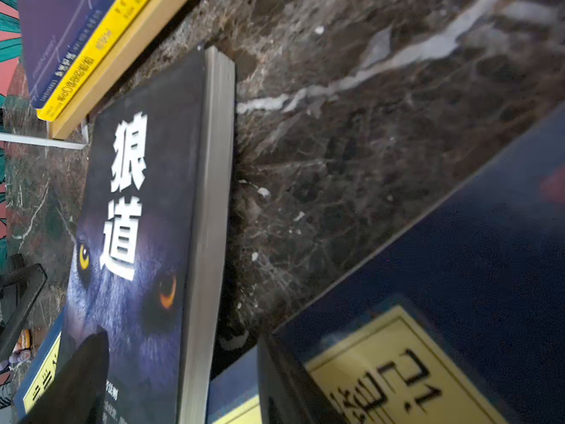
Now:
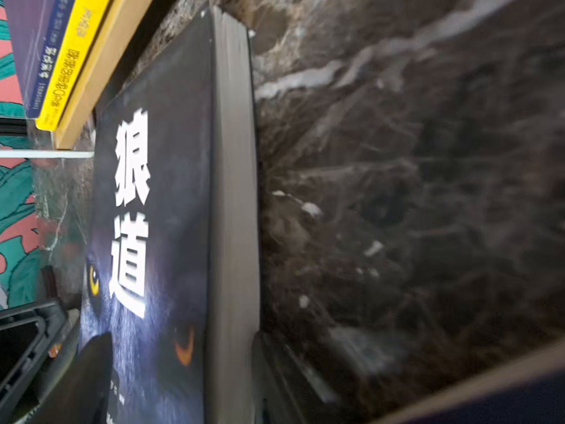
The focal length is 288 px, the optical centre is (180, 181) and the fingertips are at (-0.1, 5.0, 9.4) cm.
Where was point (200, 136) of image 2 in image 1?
[190, 137]
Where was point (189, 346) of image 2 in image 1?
[172, 293]
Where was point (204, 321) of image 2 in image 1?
[184, 272]
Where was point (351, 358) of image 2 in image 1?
[282, 290]
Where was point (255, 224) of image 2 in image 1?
[227, 203]
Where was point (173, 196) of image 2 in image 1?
[164, 182]
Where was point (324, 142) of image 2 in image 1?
[274, 147]
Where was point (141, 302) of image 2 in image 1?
[131, 268]
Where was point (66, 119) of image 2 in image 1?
[67, 113]
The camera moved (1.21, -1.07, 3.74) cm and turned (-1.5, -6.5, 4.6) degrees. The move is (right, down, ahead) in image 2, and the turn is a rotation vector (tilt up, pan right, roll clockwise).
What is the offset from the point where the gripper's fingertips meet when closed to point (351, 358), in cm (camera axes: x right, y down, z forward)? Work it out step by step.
In image 1: (282, 290)
Lens distortion: small
Without the rotation = (282, 290) rotated by (1.5, 6.5, -4.6) degrees = (328, 277)
Shift in y = 277 - 358 = -81 px
Pixels from centre = 277 - 181 = 96 px
Depth = (focal length * move down - pixels from centre * move ahead) / shift = (288 * (-1.07) - 96 * 3.74) / (-81) = (-308.16 - 359.04) / (-81) = -667.2 / (-81) = 8.2 cm
Right of the camera: about 4.9 cm
Down from the camera: about 4.7 cm
Offset = (right, down, depth) - fingertips = (4.9, 4.7, 8.2) - (-0.1, 5.0, 9.4) = (5.0, -0.3, -1.2) cm
Between the fingers? maybe
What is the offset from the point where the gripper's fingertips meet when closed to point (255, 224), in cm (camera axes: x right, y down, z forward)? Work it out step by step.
In image 1: (227, 203)
Lens distortion: small
Without the rotation = (227, 203) rotated by (1.5, 6.5, -4.6) degrees = (263, 191)
Shift in y = 191 - 224 = -33 px
Pixels from centre = 191 - 181 = 10 px
Depth = (focal length * move down - pixels from centre * move ahead) / shift = (288 * (-1.07) - 10 * 3.74) / (-33) = (-308.16 - 37.4) / (-33) = -345.56 / (-33) = 10.5 cm
Right of the camera = (x - centre x) * depth / focal length = (255 - 180) * 10.5 / 288 = 2.7 cm
Down from the camera = (y - centre y) * depth / focal length = (224 - 181) * 10.5 / 288 = 1.6 cm
Offset = (right, down, depth) - fingertips = (2.7, 1.6, 10.5) - (-0.1, 5.0, 9.4) = (2.8, -3.4, 1.1) cm
Between the fingers? no
